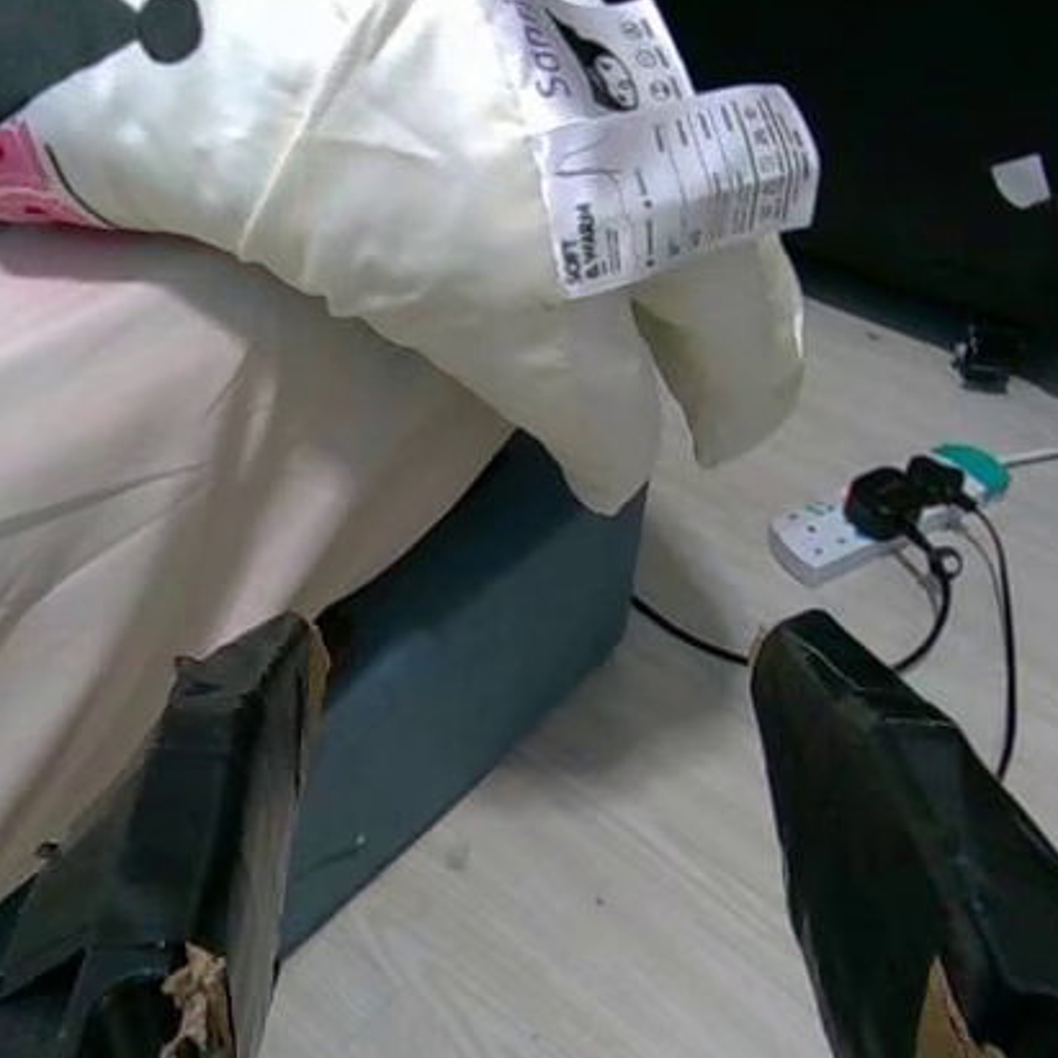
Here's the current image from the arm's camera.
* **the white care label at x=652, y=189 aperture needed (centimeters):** 4
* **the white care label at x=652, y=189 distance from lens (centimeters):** 32
